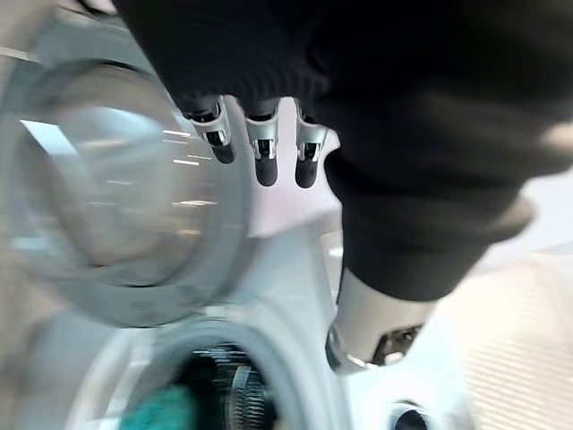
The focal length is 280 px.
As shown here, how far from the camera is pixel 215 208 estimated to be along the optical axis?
0.363 meters

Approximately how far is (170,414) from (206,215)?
1.058ft

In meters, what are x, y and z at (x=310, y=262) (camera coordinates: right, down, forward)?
(0.026, 0.047, 0.406)

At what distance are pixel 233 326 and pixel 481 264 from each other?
1.204ft

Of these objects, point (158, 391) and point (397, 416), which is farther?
point (158, 391)

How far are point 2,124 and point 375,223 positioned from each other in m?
0.474

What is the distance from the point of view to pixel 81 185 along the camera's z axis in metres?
0.350

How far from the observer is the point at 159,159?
34.9cm

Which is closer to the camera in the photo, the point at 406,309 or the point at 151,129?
the point at 406,309

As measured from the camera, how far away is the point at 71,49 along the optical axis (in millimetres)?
317

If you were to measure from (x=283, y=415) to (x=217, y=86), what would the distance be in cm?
38.5

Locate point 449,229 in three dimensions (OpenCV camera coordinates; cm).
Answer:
(3.7, 0.0, 6.6)

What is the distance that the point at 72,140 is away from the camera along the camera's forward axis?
33.8cm

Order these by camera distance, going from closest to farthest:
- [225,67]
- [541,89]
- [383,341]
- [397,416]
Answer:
[541,89] < [225,67] < [383,341] < [397,416]

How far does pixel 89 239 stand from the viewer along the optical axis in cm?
36.7

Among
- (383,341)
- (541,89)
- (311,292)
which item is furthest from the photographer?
(311,292)

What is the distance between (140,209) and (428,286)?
371 millimetres

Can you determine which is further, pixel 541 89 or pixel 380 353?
pixel 380 353

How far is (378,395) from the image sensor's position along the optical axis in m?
0.318

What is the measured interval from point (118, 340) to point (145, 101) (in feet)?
1.270

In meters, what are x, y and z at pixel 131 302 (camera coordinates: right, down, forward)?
(-0.242, 0.109, 0.424)

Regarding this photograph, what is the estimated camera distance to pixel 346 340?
106 millimetres

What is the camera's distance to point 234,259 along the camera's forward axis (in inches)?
15.08
